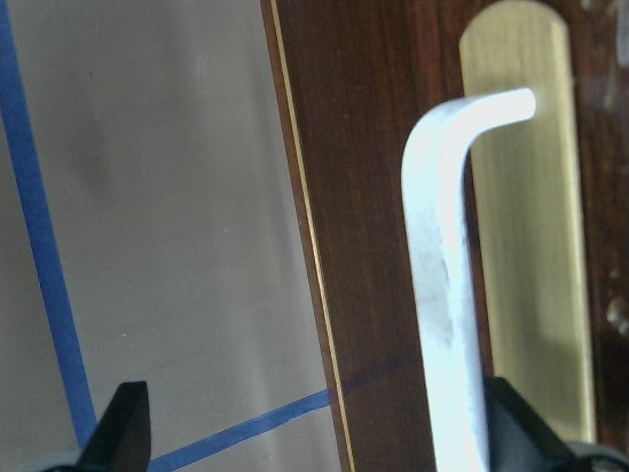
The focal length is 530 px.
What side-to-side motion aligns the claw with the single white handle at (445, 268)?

right 3.2 cm

